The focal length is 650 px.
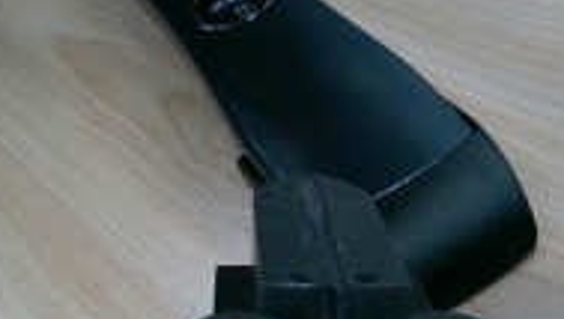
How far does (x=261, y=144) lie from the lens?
15.9cm

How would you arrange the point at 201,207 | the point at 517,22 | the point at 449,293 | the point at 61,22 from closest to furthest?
the point at 449,293, the point at 201,207, the point at 517,22, the point at 61,22

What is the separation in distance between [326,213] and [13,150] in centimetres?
13.9

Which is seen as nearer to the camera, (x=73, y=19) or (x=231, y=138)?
(x=231, y=138)

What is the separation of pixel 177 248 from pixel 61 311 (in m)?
0.03

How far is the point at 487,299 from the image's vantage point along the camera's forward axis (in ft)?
0.46

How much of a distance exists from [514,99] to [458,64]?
2.0 cm

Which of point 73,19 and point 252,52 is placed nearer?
point 252,52

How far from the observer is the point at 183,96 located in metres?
0.20

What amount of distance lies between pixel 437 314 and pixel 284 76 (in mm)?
108

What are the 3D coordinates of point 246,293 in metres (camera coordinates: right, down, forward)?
(-0.005, 0.017, 0.082)

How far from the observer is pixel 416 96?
15.9 cm

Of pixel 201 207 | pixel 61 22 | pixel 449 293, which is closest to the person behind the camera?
pixel 449 293

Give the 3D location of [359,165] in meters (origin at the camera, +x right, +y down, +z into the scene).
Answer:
(0.018, 0.002, 0.150)

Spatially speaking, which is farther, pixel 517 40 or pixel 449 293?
pixel 517 40

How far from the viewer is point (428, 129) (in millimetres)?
152

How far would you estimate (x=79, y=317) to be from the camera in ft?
0.51

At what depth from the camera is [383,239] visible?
0.270ft

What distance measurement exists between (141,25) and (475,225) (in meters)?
0.14

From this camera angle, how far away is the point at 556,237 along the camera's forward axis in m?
0.15

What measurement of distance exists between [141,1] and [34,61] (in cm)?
4.4

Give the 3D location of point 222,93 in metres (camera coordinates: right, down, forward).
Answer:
(-0.016, -0.017, 0.173)

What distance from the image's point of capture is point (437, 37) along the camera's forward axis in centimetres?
19.3
